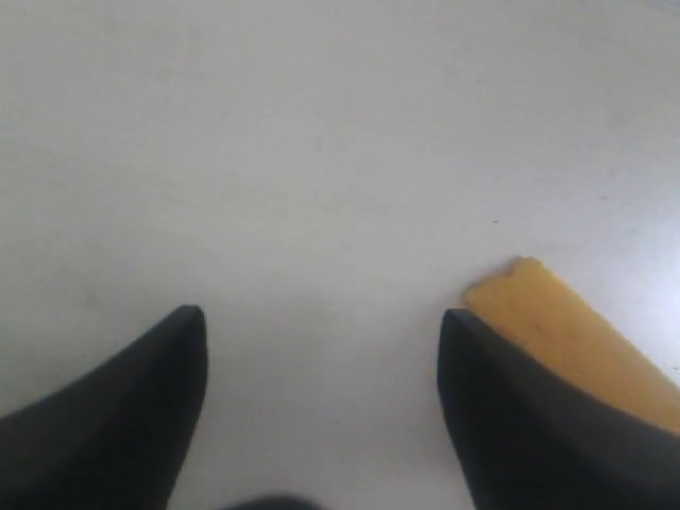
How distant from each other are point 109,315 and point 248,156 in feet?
0.190

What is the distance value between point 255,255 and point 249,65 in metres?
0.057

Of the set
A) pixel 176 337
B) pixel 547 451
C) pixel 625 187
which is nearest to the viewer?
pixel 547 451

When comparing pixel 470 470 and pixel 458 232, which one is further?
pixel 458 232

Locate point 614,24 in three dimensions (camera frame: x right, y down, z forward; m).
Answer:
(0.118, -0.088, 0.226)

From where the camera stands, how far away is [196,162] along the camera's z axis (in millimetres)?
150

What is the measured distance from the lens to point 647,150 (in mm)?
231

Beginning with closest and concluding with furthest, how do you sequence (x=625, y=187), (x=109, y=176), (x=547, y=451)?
(x=547, y=451), (x=109, y=176), (x=625, y=187)

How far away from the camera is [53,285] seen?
5.25 inches

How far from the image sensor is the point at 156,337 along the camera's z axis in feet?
0.318

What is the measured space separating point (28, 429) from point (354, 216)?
0.117 meters

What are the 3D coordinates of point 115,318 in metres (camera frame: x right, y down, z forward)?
(-0.059, 0.023, 0.139)

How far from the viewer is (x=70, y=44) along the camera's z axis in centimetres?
13.8

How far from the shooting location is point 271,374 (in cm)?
15.5

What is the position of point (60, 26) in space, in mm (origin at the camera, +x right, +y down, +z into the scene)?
(-72, -53, 137)

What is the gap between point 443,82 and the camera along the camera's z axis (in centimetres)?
18.7

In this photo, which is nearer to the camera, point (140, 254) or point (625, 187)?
point (140, 254)

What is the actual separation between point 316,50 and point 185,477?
0.131m

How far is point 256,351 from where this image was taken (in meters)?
0.154

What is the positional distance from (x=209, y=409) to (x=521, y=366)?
0.092 m

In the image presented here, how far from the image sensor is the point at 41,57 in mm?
135

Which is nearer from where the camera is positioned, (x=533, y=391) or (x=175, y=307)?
(x=533, y=391)

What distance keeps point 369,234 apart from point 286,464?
74 millimetres
